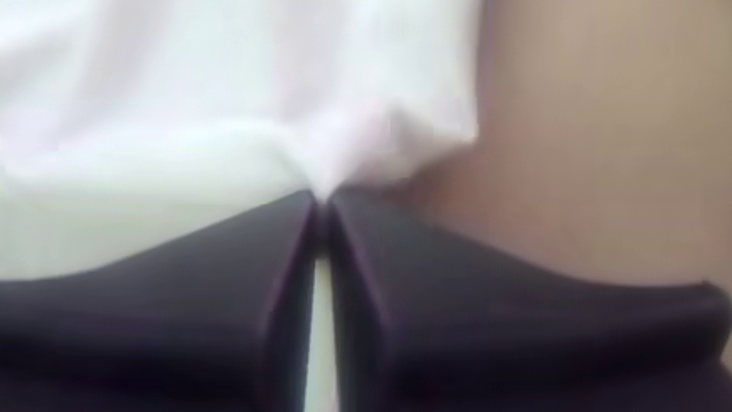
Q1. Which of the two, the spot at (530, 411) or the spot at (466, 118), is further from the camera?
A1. The spot at (466, 118).

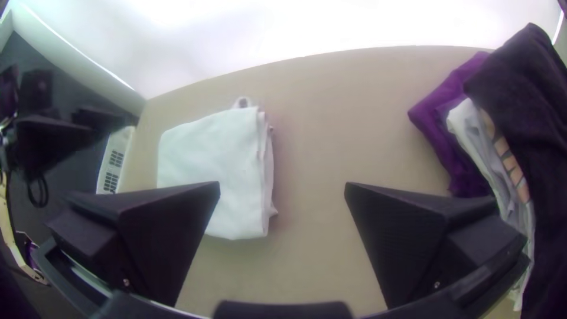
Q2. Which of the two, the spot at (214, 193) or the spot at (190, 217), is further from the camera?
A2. The spot at (214, 193).

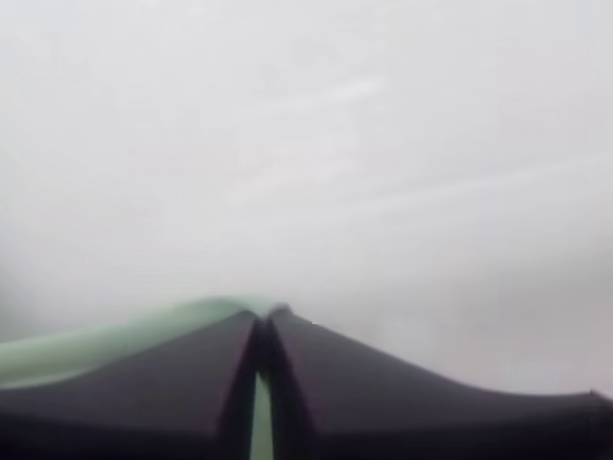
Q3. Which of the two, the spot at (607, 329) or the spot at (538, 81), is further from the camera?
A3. The spot at (607, 329).

